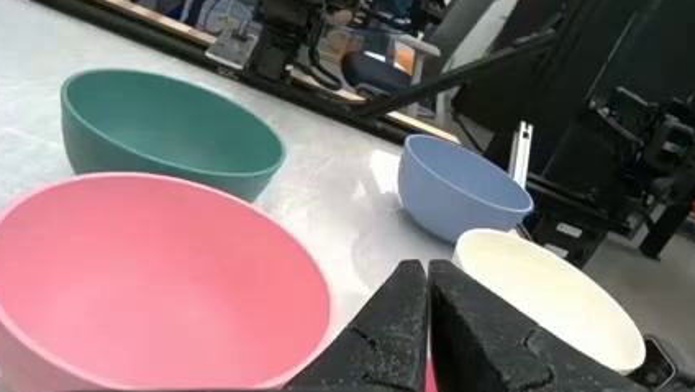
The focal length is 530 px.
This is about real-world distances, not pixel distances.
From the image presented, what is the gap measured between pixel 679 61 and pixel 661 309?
4.348 ft

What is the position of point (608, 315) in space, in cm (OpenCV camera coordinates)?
(21.4, 9.8, 42.2)

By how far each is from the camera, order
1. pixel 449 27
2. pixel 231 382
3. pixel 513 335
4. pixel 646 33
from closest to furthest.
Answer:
pixel 513 335, pixel 231 382, pixel 449 27, pixel 646 33

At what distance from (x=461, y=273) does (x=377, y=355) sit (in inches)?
1.46

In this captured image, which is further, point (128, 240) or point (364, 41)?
point (364, 41)

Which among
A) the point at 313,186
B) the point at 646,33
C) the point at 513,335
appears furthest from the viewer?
the point at 646,33

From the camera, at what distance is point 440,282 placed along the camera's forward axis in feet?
0.305

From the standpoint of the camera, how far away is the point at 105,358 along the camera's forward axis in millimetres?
264

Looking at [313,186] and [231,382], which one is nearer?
[231,382]

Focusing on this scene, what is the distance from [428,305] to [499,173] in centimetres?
56.5

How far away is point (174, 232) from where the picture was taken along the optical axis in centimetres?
31.9

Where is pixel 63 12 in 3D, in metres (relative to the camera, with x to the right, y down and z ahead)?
(-0.368, -0.238, 0.702)

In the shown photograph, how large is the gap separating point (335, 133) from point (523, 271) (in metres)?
0.355

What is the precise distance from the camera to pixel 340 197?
56.3cm

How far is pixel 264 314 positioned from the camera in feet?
1.006

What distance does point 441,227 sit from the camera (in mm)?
539

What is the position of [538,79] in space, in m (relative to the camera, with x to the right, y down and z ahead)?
(0.279, -0.170, 0.758)

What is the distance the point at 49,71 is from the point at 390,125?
45.6 centimetres

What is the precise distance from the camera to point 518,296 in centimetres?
44.7

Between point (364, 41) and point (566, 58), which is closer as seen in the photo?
point (566, 58)

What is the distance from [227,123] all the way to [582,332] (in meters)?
0.340

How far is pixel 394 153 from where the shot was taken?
76.0cm

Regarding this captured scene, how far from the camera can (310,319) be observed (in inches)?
11.30
